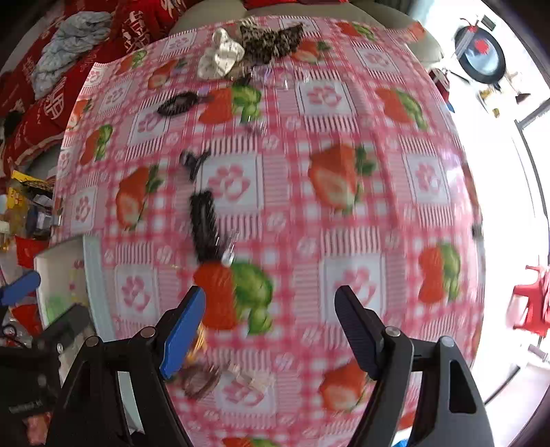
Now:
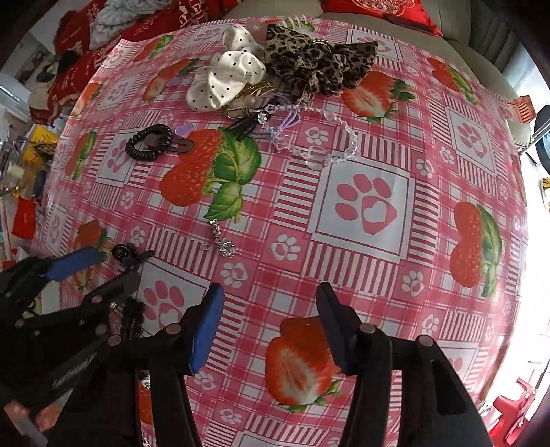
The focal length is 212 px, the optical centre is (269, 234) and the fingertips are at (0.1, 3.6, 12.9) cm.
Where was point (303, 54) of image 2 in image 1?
[264, 38]
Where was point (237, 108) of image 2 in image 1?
[233, 74]
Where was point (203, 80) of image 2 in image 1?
[207, 63]
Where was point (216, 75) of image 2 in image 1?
[219, 56]
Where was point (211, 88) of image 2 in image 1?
[217, 64]
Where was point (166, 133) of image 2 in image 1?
[191, 95]
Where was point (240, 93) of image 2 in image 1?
[233, 66]
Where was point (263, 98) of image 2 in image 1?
[247, 66]
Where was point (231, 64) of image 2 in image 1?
[228, 49]
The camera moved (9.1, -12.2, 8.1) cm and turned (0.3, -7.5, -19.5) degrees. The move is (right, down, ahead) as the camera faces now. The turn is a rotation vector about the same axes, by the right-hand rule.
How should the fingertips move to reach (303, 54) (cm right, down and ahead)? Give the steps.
Same point in image 1: (264, 38)
Lens distortion: too large to triangulate
Depth by eye ≈ 13.4 cm
Right of the camera ≈ 2.9 cm
Down from the camera ≈ -15.9 cm
Offset = (right, down, depth) − fingertips = (2.9, -15.9, 13.4) − (0.1, 3.6, 12.9) = (2.8, -19.5, 0.5) cm
Would closing now pinch that exact spot? no
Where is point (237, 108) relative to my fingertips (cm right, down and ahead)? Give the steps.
Same point in image 1: (233, 74)
Lens distortion: too large to triangulate
Depth by eye ≈ 15.8 cm
Right of the camera ≈ -2.8 cm
Down from the camera ≈ -10.9 cm
Offset = (right, down, depth) − fingertips = (-2.8, -10.9, 15.8) − (0.1, 3.6, 12.9) = (-2.9, -14.5, 2.9) cm
Would closing now pinch that exact spot? no
